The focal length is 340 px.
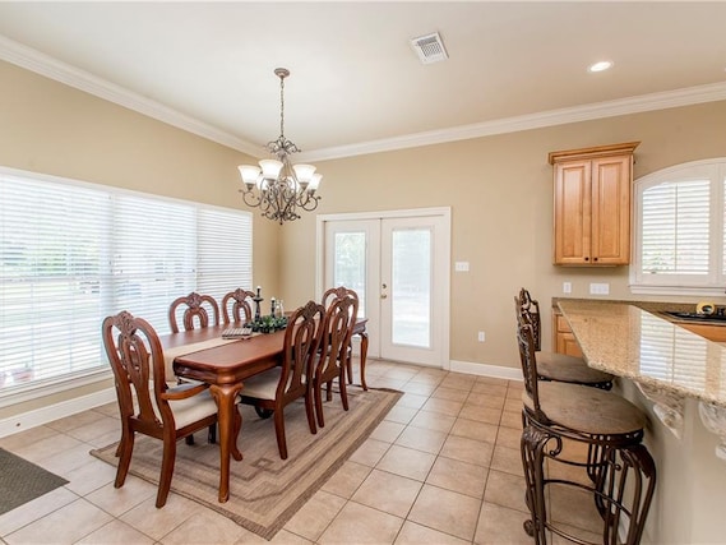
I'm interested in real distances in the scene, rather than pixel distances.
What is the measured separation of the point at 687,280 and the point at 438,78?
121 inches

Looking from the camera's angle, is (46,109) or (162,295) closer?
(46,109)

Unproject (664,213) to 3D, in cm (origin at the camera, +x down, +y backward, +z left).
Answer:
(-58, -346, -297)

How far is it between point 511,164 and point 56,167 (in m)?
4.54

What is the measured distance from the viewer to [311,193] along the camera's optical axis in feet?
10.5

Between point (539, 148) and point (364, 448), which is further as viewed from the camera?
point (539, 148)

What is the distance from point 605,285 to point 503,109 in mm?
2168

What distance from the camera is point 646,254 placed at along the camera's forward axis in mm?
3534

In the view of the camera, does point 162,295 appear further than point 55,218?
Yes

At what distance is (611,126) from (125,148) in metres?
5.03

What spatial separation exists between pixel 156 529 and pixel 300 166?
2.55 m

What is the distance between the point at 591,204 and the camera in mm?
3482

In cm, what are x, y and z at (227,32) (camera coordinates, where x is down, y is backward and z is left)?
(-175, -249, 99)

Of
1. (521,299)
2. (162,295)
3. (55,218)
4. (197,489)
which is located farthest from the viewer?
(162,295)

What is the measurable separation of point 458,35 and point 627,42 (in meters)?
1.29

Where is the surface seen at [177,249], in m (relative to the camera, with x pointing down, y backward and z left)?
(-0.27, -4.00, 2.17)

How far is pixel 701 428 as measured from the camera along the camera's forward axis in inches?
42.3

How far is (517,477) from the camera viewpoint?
222cm

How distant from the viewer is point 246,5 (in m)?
2.24

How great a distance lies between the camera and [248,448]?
2525mm

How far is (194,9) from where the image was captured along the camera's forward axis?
2261mm

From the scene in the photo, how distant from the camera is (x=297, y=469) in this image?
7.43ft

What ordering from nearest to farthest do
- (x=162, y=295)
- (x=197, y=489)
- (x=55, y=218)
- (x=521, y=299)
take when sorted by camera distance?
(x=197, y=489), (x=521, y=299), (x=55, y=218), (x=162, y=295)
